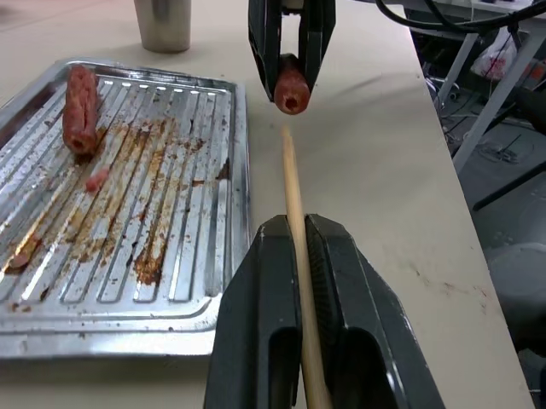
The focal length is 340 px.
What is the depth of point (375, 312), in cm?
6.2
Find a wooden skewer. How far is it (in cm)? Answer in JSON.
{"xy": [292, 183], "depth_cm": 12.9}
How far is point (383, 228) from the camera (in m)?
0.180
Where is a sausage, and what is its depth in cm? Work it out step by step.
Position in the image: (292, 89)
Endpoints: (276, 81), (309, 88)
Apparent size = √((309 - 276)² + (88 - 81)²) = 34 px
Actual size ≈ 1.6 cm
Distance from the camera = focal length · actual size / apparent size = 340 · 1.6 / 34 = 16.0 cm
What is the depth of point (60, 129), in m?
0.208
